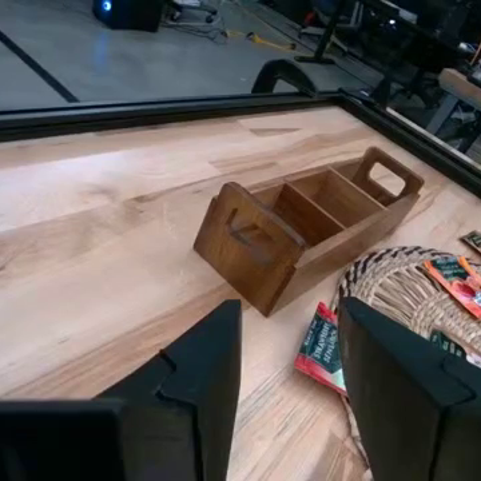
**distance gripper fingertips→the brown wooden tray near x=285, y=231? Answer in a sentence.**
Distance is 16.1 centimetres.

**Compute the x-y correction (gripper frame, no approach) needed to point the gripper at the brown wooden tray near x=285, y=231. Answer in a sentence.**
It's 0.9 centimetres to the right and 2.9 centimetres down in the gripper's frame.

